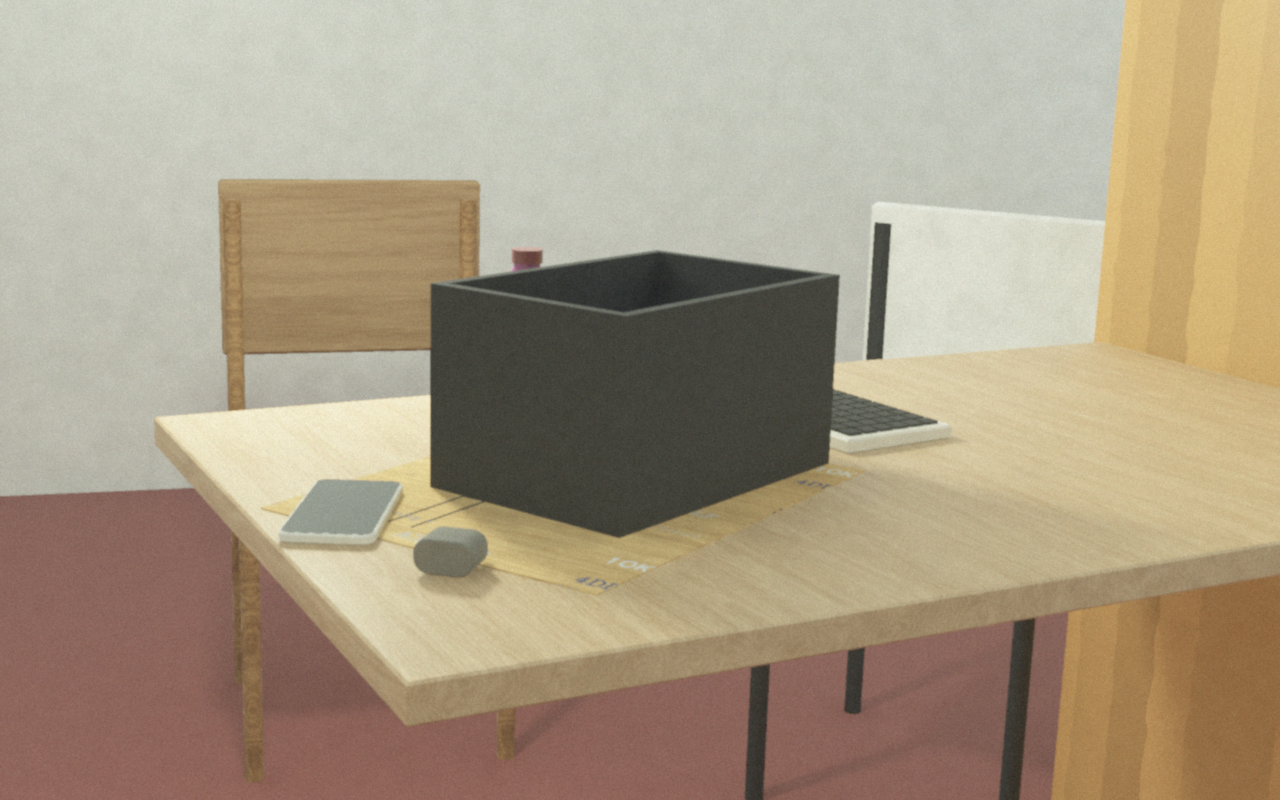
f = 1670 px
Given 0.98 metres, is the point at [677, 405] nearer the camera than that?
no
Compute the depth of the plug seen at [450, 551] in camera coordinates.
1.16 metres from the camera.
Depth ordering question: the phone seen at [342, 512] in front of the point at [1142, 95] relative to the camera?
yes
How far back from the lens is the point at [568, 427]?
It's 1.27 metres away.
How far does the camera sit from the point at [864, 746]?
It's roughly 2.66 metres from the lens.
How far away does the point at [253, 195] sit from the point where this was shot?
Maybe 2.67 metres.
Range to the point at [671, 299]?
Roughly 1.56 metres from the viewpoint.
